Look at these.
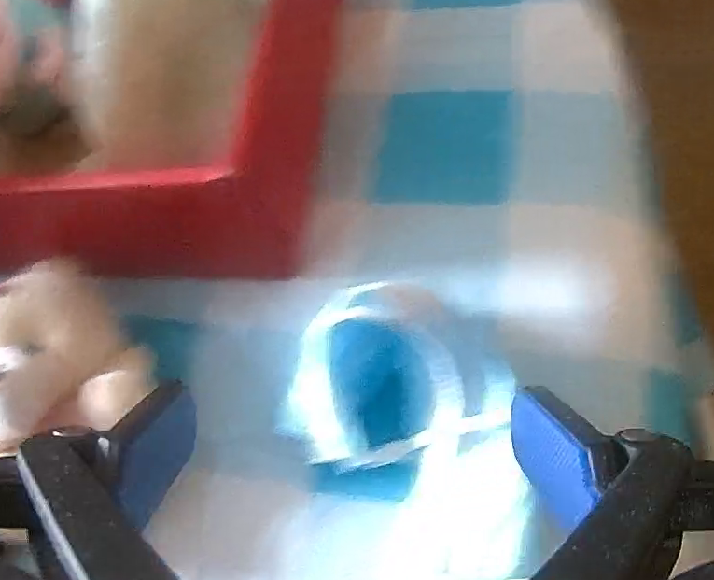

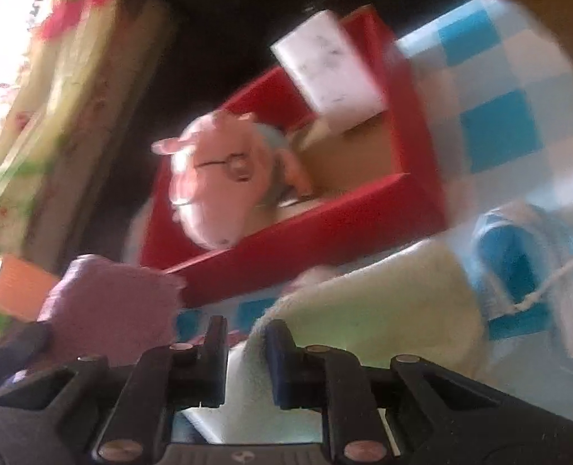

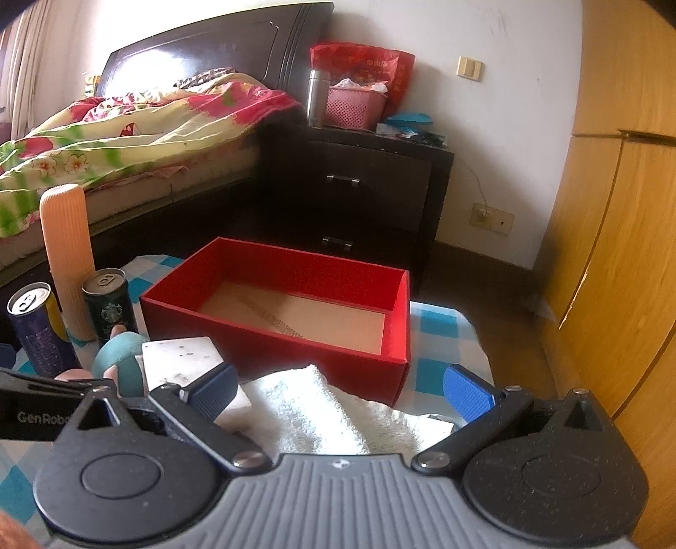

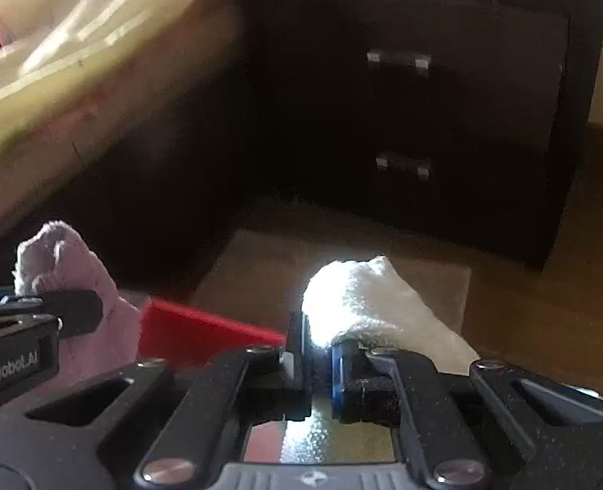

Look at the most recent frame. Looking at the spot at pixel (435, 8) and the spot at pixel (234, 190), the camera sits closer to the spot at pixel (435, 8).
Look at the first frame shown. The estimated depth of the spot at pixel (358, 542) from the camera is 21.5 cm.
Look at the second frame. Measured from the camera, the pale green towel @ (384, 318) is 13.5 cm away.
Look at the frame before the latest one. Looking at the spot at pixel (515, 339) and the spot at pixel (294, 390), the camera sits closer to the spot at pixel (294, 390).
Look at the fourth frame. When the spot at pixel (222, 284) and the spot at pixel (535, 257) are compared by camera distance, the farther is the spot at pixel (535, 257).
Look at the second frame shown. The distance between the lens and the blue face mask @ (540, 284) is 18.4 cm.
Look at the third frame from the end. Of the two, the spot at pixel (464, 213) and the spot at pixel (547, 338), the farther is the spot at pixel (464, 213).
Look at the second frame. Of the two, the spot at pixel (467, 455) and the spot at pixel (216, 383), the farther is the spot at pixel (216, 383).
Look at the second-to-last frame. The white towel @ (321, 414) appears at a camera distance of 19.2 cm.
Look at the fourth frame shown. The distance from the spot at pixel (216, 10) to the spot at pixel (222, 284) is 43.4 cm.
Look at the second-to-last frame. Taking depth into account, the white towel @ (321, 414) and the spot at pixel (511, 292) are 120.2 cm apart.
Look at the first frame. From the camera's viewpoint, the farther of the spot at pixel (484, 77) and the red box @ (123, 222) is the spot at pixel (484, 77).
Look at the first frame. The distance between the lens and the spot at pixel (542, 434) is 11.0 cm.
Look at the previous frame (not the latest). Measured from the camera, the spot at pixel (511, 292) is 115.8 cm away.
